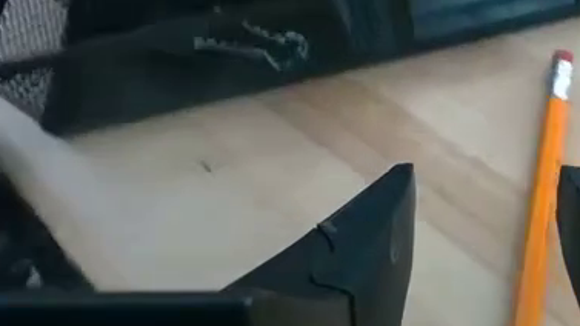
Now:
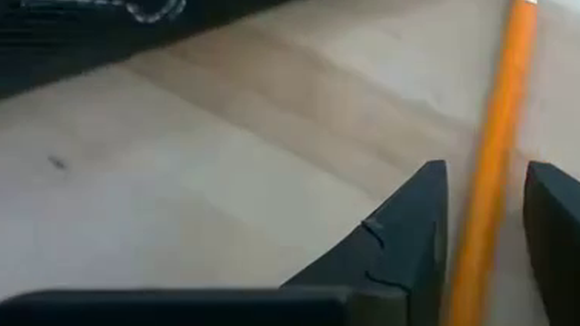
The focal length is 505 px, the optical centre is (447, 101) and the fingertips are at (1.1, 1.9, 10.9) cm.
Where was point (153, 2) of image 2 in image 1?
[284, 53]
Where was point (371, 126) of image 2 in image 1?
[435, 171]
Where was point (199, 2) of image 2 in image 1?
[317, 57]
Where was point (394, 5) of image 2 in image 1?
[464, 75]
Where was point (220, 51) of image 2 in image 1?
[328, 96]
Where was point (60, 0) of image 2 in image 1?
[219, 46]
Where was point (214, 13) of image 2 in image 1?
[327, 65]
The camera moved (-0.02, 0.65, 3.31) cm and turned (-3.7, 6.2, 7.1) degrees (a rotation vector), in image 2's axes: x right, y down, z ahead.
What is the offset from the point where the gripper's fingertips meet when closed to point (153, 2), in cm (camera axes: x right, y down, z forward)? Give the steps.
Match in image 1: (284, 53)
Lens distortion: small
Corrected for the turn = (284, 53) rotated by (3.7, -6.2, -7.1) degrees = (213, 42)
Parallax in x = 213 - 153 = 60 px
Pixels from centre = 213 - 447 = -234 px
Depth = (focal length * move right - pixels from centre * move ahead) / parallax = (505 * (-0.02) - (-234) * 3.31) / 60 = (-10.1 - (-774.54)) / 60 = 764.44 / 60 = 12.7 cm
Right of the camera = (x - centre x) * depth / focal length = (153 - 447) * 12.7 / 505 = -7.4 cm
Down from the camera = (y - centre y) * depth / focal length = (2 - 101) * 12.7 / 505 = -2.5 cm
From the fingertips = (right, down, depth) - fingertips = (-7.4, -2.5, 12.7) - (1.1, 1.9, 10.9) = (-8.5, -4.4, 1.8) cm
Between the fingers? no
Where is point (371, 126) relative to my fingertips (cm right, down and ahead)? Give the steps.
Match in image 1: (435, 171)
Lens distortion: small
Corrected for the turn = (435, 171) rotated by (3.7, -6.2, -7.1) degrees = (387, 143)
Parallax in y = 143 - 126 = 17 px
Pixels from centre = 143 - 101 = 42 px
Depth = (focal length * move down - pixels from centre * move ahead) / parallax = (505 * 0.65 - 42 * 3.31) / 17 = (328.25 - 139.02) / 17 = 189.23 / 17 = 11.1 cm
Right of the camera = (x - centre x) * depth / focal length = (371 - 447) * 11.1 / 505 = -1.7 cm
Down from the camera = (y - centre y) * depth / focal length = (126 - 101) * 11.1 / 505 = 0.5 cm
From the fingertips = (right, down, depth) - fingertips = (-1.7, 0.5, 11.1) - (1.1, 1.9, 10.9) = (-2.8, -1.4, 0.2) cm
Between the fingers? maybe
